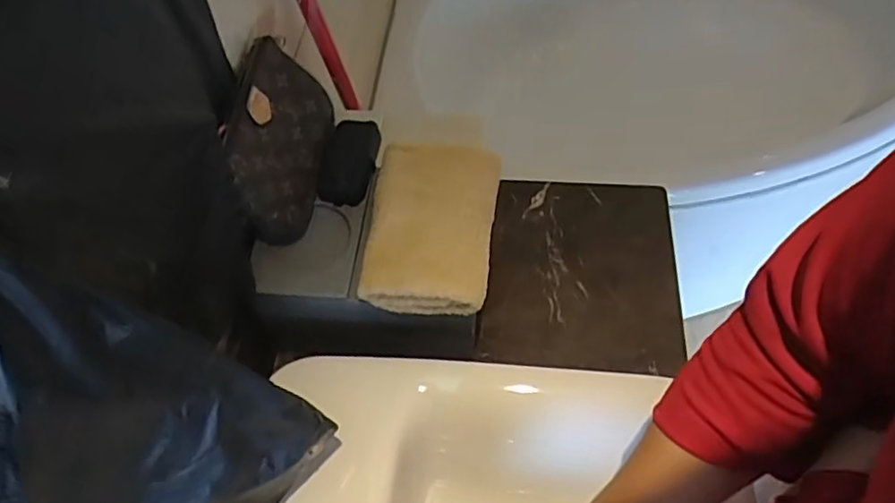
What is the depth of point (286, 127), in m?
0.61
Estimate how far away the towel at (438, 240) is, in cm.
61.9
